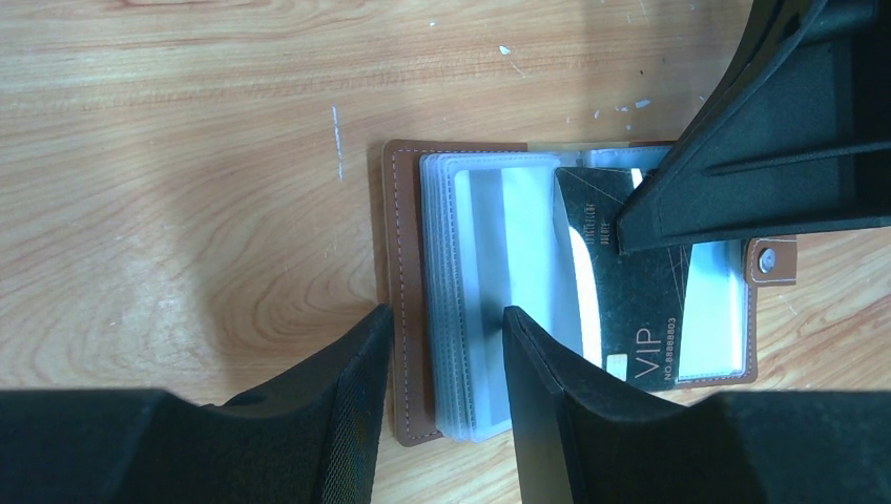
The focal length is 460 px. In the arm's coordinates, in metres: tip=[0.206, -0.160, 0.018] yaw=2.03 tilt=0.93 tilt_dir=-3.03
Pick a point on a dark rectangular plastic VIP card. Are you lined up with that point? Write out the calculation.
Dark rectangular plastic VIP card: at (639, 278)
Going straight down, the gripper lands at: (451, 313)
Offset right in the image ≈ 0.072 m
Offset up in the image ≈ 0.011 m
Image right, in the arm's axes = (cos(yaw), sin(yaw)) = (cos(2.03), sin(2.03)) = (-0.443, 0.896)
Image up, in the arm's axes = (-sin(yaw), cos(yaw)) = (-0.896, -0.443)
Move = offset right · image right + offset up · image up = 0.072 · (-0.443, 0.896) + 0.011 · (-0.896, -0.443) = (-0.042, 0.060) m
Goal = tip + move = (0.206, -0.160) + (-0.042, 0.060) = (0.164, -0.100) m
Distance to move = √((-0.042)² + 0.060²) = 0.073 m
Lined up (within 0.02 m)? 0.073 ≥ 0.02, so no
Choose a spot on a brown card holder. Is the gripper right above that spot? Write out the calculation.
Brown card holder: at (403, 151)
Going straight down, the gripper lands at: (451, 313)
Offset right in the image ≈ -0.015 m
Offset up in the image ≈ 0.052 m
Image right, in the arm's axes = (cos(yaw), sin(yaw)) = (cos(2.03), sin(2.03)) = (-0.443, 0.896)
Image up, in the arm's axes = (-sin(yaw), cos(yaw)) = (-0.896, -0.443)
Move = offset right · image right + offset up · image up = -0.015 · (-0.443, 0.896) + 0.052 · (-0.896, -0.443) = (-0.040, -0.036) m
Goal = tip + move = (0.206, -0.160) + (-0.040, -0.036) = (0.166, -0.196) m
Distance to move = √((-0.040)² + (-0.036)²) = 0.054 m
Lined up (within 0.02 m)? 0.054 ≥ 0.02, so no
